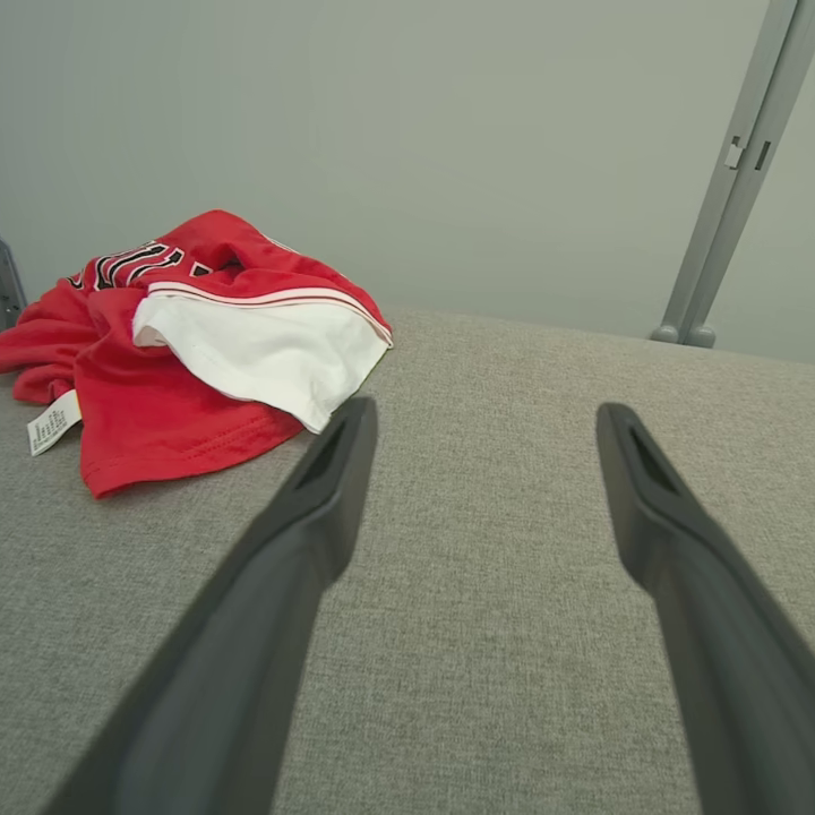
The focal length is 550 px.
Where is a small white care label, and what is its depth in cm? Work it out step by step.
Pixel: (59, 417)
Edges: (29, 444), (77, 402)
Size in the image = √((77 - 29)² + (444 - 402)²) = 64 px
True size ≈ 2.9 cm
Distance from the camera = focal length × true size / size in the image = 550 × 2.9 / 64 = 24.9 cm
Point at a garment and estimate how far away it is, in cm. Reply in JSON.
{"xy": [211, 296], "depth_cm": 30.5}
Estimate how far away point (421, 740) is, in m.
0.172
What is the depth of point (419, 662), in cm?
19.1
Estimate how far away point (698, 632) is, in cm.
6.9
